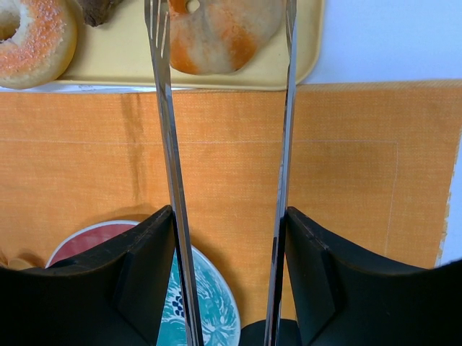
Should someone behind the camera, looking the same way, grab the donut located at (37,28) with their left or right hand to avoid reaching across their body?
Left.
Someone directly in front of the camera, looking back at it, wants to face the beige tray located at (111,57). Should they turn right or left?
Right.
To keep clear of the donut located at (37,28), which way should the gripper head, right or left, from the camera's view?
Right.
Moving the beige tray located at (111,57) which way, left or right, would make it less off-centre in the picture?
Right.
